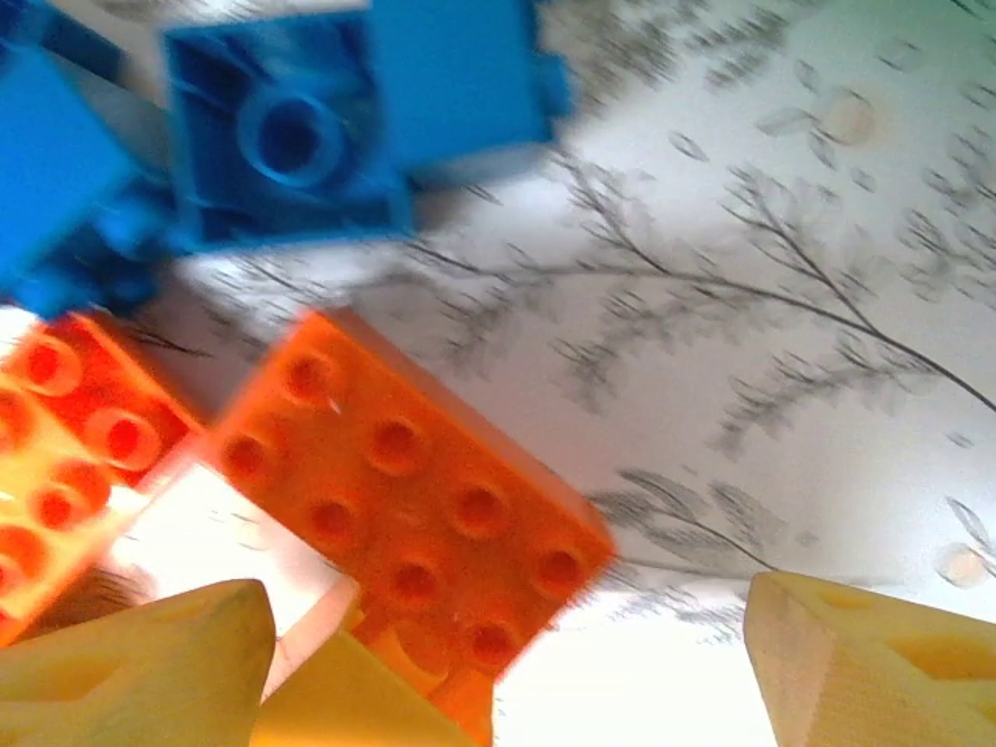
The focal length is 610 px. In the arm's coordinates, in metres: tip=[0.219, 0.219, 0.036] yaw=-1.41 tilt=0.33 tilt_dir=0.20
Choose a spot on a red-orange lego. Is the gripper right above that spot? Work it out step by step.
Red-orange lego: at (413, 498)
Where the gripper would land: (510, 595)
Gap right in the picture ≈ -0.015 m
Gap up in the picture ≈ 0.016 m
Picture right, in the arm's axes = (cos(yaw), sin(yaw)) = (cos(-1.41), sin(-1.41)) = (0.160, -0.987)
Picture up, in the arm's axes = (-sin(yaw), cos(yaw)) = (0.987, 0.160)
Move = gap right × picture right + gap up × picture up = -0.015 × (0.160, -0.987) + 0.016 × (0.987, 0.160) = (0.013, 0.017) m
Target = tip + move = (0.219, 0.219) + (0.013, 0.017) = (0.232, 0.236) m
Length of the move = √(0.013² + 0.017²) = 0.021 m
Lined up (within 0.02 m)? 0.021 ≥ 0.02, so no
